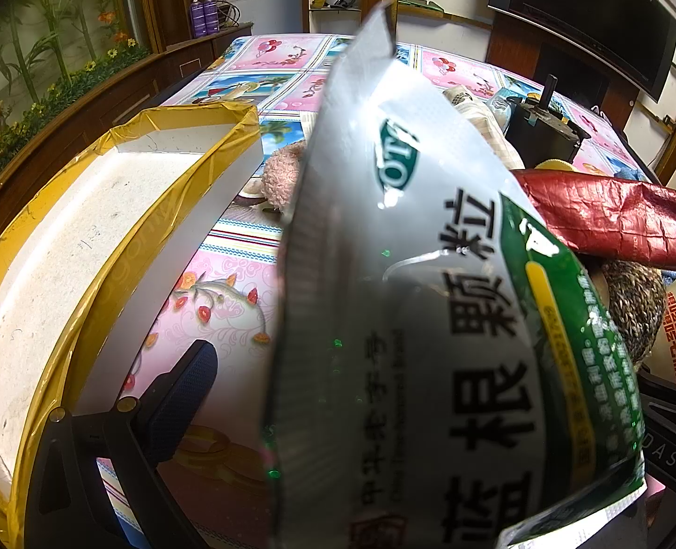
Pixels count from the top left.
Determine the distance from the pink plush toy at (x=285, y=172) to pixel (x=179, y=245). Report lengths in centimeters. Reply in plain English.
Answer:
The actual distance between the pink plush toy at (x=285, y=172) and pixel (x=179, y=245) is close to 6.6 centimeters.
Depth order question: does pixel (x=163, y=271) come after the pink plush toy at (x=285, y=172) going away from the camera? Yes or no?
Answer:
No.
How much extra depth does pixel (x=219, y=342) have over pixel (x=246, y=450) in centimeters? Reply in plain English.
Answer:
The depth of pixel (x=219, y=342) minus the depth of pixel (x=246, y=450) comes out to 2.5 centimeters.
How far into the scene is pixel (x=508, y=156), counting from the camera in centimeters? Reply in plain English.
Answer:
From the viewpoint of this photo, pixel (x=508, y=156) is 13.0 centimeters away.
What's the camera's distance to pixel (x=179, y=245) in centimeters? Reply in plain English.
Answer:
Along the camera's viewing axis, pixel (x=179, y=245) is 12.6 centimeters out.
